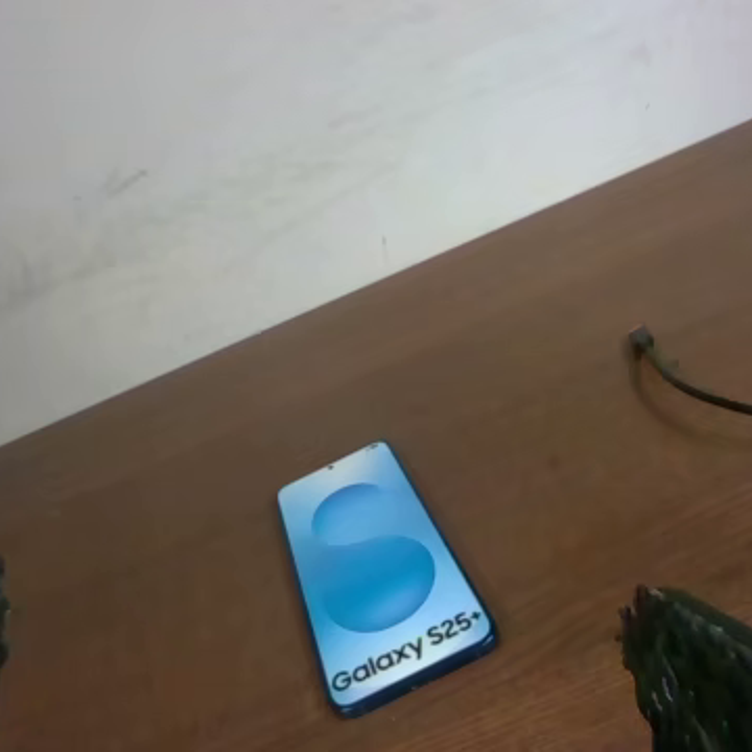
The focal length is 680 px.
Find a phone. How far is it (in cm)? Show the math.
Pixel: (395, 608)
Edges: (306, 609), (443, 542)
Span in the image = √((443 − 306)² + (609 − 542)²) = 153 px
Actual span ≈ 7.2 cm
Depth = focal length × actual span ÷ span in the image = 680 × 7.2 ÷ 153 = 32.0 cm
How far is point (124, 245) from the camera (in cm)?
58.3
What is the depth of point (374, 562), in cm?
32.9
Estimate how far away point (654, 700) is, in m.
0.089
